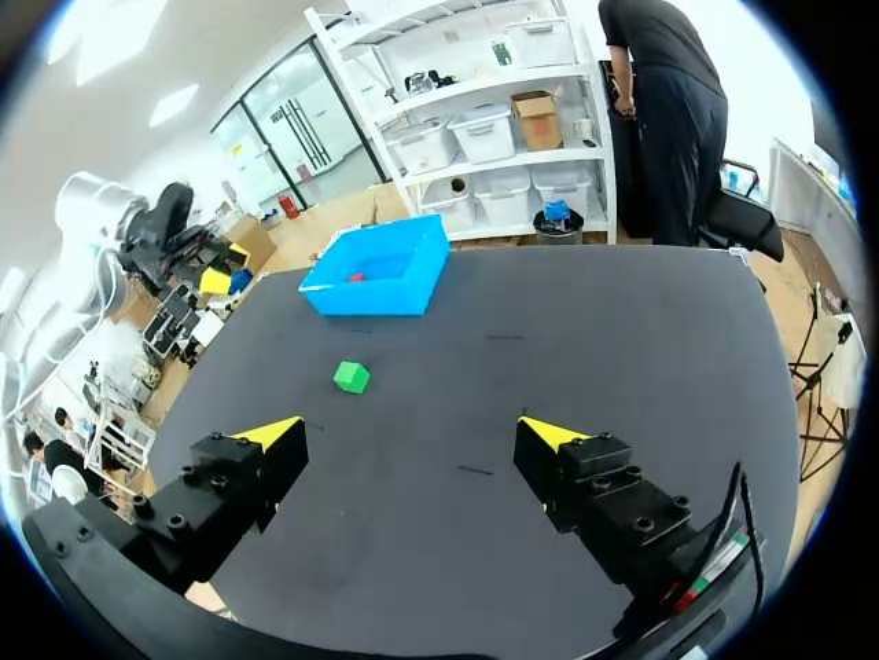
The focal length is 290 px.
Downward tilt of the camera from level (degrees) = 45 deg
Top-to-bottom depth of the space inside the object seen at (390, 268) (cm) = 7 cm
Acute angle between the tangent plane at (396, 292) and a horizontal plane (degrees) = 88 deg
